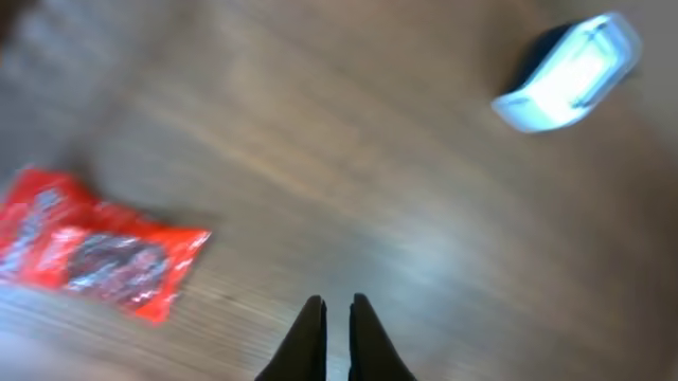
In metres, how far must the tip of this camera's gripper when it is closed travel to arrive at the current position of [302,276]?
0.33

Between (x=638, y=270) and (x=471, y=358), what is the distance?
394 millimetres

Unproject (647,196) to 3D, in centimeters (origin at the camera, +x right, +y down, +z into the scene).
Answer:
(55.9, 1.0, 61.6)

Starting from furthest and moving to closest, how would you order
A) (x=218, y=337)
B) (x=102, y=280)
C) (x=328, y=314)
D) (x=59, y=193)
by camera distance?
(x=328, y=314) → (x=218, y=337) → (x=102, y=280) → (x=59, y=193)

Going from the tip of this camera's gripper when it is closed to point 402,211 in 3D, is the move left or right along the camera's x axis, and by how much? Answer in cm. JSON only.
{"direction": "right", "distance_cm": 8.1}

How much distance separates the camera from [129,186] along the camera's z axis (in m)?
0.33

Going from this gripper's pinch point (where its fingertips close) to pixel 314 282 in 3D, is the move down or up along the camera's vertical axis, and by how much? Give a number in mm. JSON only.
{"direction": "down", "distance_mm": 77}

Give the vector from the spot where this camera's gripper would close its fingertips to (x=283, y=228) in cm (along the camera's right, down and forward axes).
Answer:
(-6.3, 0.9, 29.9)

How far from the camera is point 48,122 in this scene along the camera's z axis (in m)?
0.30

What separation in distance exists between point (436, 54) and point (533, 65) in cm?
12.4

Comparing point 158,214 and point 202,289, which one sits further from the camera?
point 202,289

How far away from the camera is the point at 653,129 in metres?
0.59

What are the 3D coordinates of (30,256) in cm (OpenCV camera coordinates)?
(-28.7, 6.1, 31.5)

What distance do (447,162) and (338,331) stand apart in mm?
263

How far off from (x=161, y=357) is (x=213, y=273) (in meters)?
0.11

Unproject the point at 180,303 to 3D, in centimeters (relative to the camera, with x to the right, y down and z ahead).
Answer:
(-17.2, 12.2, 37.0)

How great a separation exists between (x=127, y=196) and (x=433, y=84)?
0.37 meters

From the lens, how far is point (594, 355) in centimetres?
64.4

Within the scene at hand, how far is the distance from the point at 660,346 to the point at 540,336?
0.37m

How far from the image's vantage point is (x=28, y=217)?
309 mm

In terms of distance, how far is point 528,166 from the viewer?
505mm

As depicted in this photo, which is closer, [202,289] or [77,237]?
[77,237]

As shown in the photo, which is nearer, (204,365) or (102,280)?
(102,280)

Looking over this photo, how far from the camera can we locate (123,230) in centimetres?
33.8

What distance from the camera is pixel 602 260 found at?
23.75 inches

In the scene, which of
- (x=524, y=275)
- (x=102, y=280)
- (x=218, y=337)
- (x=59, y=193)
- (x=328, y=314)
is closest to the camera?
(x=59, y=193)

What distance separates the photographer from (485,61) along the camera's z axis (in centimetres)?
44.9
